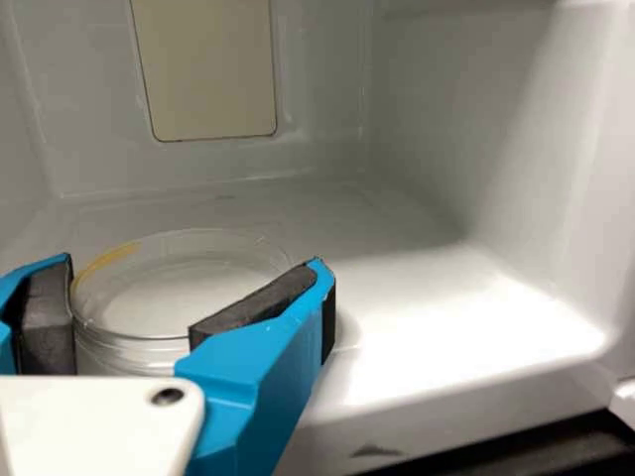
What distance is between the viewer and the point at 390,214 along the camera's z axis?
301 mm

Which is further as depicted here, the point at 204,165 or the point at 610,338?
the point at 204,165

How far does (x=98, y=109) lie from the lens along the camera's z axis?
1.140ft

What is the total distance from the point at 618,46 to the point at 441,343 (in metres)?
0.12

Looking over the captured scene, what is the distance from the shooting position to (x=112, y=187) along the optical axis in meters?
0.37

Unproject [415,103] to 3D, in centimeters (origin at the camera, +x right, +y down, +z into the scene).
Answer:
(7.2, -9.3, 31.8)

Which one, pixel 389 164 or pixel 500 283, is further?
pixel 389 164

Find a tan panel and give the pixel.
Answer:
(206, 64)

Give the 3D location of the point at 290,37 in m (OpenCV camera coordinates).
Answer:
(-0.019, -0.158, 0.358)

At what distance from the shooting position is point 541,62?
0.19 metres

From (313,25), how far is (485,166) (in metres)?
0.20

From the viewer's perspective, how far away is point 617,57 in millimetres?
153

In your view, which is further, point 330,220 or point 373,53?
point 373,53

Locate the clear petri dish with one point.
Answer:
(179, 289)

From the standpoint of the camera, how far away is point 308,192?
0.35 m

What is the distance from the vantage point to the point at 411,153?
333 mm

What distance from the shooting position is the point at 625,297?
0.17 m

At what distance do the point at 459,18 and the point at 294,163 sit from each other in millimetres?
182

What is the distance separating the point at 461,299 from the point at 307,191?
17.0cm

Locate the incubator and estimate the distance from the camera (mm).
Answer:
[467,169], 263 mm
